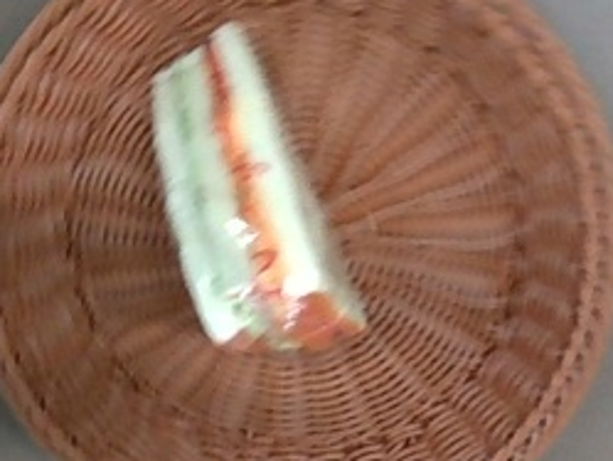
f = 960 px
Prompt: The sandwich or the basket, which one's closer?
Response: The sandwich

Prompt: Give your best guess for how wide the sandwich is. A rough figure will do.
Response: 6 cm

